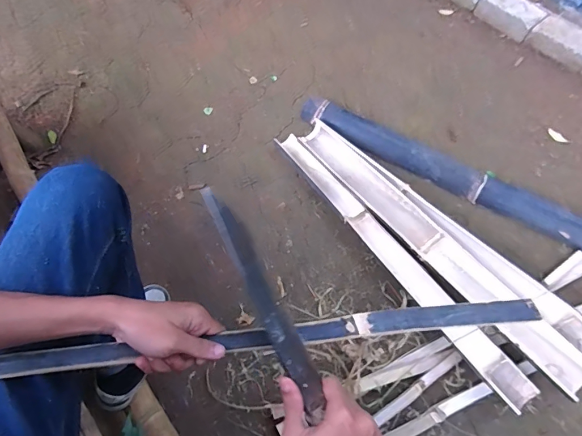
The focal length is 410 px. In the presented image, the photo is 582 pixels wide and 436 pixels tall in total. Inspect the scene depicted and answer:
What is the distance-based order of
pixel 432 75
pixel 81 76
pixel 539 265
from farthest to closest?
pixel 432 75
pixel 81 76
pixel 539 265

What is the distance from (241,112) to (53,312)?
1130mm

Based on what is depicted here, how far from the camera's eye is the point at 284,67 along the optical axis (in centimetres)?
150.6

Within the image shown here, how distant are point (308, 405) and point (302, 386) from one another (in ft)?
0.068

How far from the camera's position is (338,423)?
398 mm

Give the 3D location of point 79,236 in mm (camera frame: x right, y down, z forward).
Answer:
(-236, 21, 434)

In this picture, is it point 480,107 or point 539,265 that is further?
point 480,107

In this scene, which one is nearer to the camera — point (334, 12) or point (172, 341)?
point (172, 341)

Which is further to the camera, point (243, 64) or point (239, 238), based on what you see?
point (243, 64)

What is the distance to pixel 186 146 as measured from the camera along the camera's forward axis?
51.65 inches

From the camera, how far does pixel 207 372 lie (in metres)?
0.979

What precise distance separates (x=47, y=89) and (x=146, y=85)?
0.341 meters

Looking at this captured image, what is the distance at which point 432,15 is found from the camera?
168.4cm

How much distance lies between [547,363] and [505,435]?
18.8 centimetres

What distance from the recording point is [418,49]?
1561mm

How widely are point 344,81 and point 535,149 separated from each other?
0.633 metres

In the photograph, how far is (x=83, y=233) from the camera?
43.7 cm

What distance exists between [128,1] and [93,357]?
1.648 metres

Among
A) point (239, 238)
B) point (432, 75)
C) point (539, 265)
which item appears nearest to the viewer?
point (239, 238)

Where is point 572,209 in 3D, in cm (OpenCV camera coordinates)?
(79.8, -2.7, 130.4)

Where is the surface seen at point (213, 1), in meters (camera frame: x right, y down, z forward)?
(-0.323, -0.896, 1.656)

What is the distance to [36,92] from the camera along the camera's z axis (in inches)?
52.06

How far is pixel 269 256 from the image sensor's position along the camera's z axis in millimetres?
1168
